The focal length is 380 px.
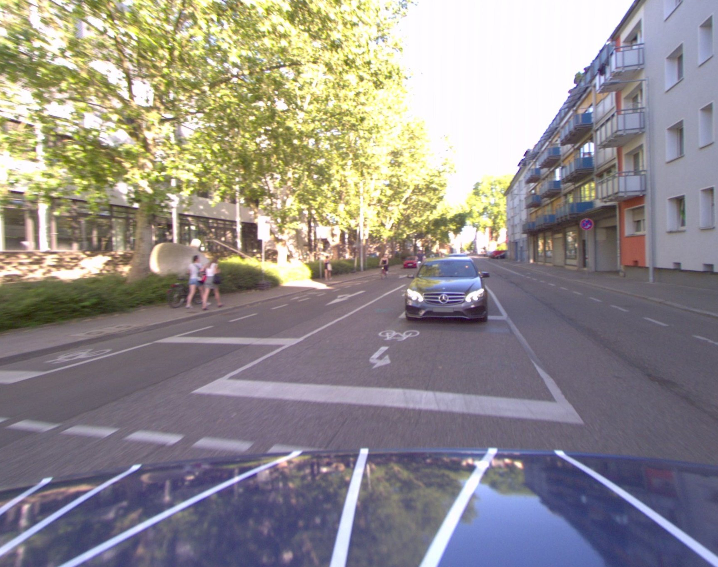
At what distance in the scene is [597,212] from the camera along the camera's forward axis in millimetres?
20262

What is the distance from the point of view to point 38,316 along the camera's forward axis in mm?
9095

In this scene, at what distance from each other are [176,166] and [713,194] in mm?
18146

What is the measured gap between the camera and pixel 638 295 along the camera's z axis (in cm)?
1325

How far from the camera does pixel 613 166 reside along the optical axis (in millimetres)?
20002

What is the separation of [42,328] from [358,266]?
3114 centimetres

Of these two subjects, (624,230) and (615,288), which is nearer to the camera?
(615,288)

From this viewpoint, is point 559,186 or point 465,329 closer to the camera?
point 465,329

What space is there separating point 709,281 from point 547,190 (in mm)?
21309

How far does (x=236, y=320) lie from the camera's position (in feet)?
36.9

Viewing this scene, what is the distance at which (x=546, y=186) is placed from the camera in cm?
3205

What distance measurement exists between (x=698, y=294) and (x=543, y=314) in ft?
21.9

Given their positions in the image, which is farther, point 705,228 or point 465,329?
point 705,228

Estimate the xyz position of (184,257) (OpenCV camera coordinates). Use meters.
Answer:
(-6.77, -1.06, 14.88)

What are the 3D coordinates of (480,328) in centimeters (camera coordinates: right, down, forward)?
(272, 99, 846)

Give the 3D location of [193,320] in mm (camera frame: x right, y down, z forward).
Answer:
(-4728, 1040, 11049)

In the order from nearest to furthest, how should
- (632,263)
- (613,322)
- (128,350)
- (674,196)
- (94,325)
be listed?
(128,350) → (613,322) → (94,325) → (674,196) → (632,263)

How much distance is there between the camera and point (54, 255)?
17746mm

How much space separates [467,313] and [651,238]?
1244cm

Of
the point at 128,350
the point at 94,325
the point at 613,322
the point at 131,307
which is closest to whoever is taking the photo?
the point at 128,350

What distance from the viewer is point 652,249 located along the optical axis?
15.6 meters

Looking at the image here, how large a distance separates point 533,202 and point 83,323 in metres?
39.4

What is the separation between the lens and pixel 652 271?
51.3 ft
